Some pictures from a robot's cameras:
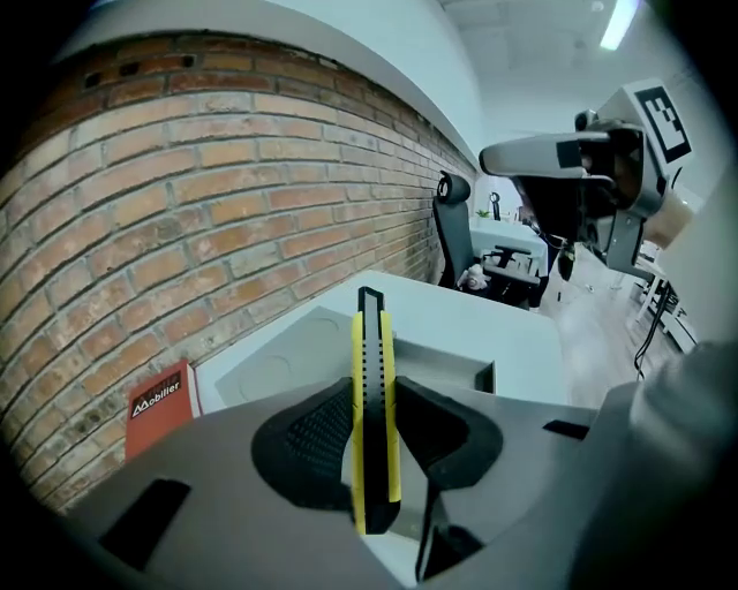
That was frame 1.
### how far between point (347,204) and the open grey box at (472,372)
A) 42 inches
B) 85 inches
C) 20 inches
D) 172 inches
C

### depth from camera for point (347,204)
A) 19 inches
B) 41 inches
A

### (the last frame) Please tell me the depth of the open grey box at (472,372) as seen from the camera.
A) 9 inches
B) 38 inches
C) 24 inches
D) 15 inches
A

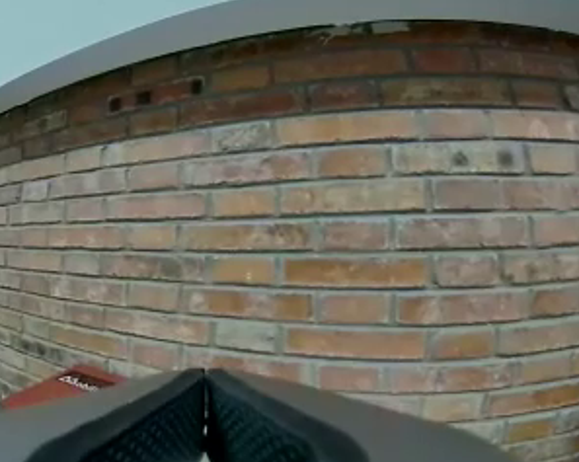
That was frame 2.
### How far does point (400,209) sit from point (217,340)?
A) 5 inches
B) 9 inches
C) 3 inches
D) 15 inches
D

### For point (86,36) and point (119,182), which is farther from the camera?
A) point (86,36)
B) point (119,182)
B

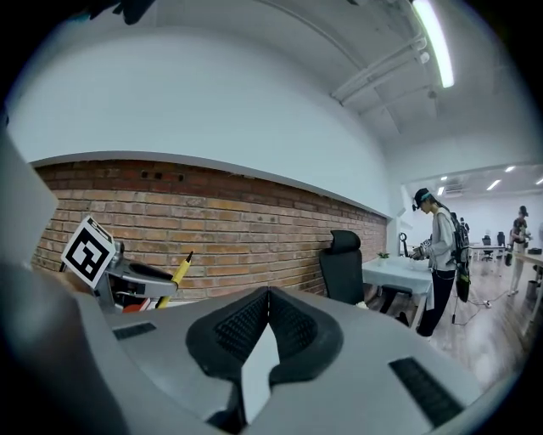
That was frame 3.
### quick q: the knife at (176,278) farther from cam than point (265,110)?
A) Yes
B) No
B

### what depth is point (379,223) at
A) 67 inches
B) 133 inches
A

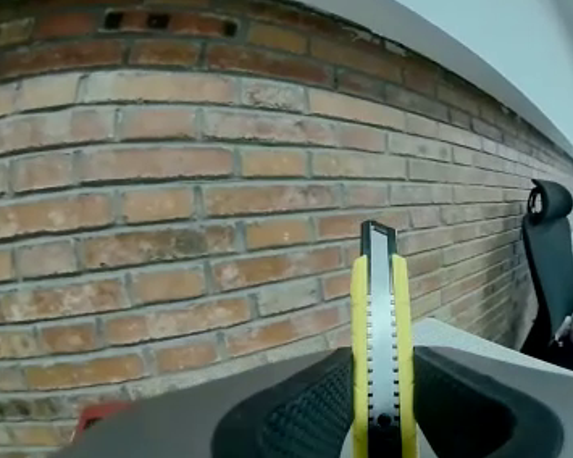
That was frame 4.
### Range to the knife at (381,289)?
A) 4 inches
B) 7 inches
A

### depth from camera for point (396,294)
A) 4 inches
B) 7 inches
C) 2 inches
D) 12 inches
A

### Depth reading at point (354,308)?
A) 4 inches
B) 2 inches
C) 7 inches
A

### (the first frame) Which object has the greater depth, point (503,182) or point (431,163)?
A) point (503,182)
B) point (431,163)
A

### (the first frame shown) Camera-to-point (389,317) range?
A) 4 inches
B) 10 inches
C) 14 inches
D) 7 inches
A

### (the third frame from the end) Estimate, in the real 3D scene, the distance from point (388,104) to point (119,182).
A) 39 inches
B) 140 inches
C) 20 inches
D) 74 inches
C

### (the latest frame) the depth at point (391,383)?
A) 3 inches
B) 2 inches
A

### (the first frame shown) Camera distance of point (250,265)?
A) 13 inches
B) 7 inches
A

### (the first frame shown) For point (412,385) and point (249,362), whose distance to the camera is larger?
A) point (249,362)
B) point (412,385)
A

